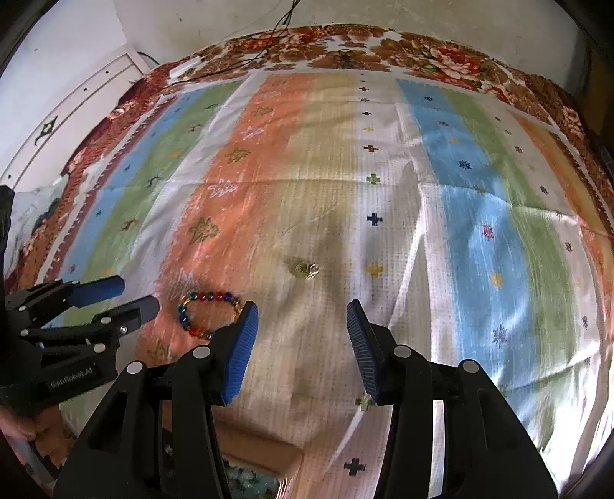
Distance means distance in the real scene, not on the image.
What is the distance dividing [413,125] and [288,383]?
388 millimetres

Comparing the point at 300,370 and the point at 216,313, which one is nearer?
the point at 300,370

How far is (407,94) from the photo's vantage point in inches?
14.77

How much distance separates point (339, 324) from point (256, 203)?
162 mm

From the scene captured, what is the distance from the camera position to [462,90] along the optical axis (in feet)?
1.322

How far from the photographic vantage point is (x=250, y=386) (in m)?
0.166

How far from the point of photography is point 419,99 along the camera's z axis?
1.191 feet

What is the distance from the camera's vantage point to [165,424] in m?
0.142

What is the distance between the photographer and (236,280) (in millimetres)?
218

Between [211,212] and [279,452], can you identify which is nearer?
[279,452]

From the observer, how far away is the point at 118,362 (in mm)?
174

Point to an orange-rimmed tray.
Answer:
(265, 453)

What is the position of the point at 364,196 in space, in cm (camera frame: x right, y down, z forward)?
(6.3, -5.9, 24.6)

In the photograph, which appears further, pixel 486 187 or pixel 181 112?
pixel 181 112

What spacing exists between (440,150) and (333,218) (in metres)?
0.205

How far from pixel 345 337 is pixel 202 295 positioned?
13.8cm

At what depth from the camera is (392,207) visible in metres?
0.236

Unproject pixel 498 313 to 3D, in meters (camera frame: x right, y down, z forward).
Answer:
(0.187, 0.060, 0.167)
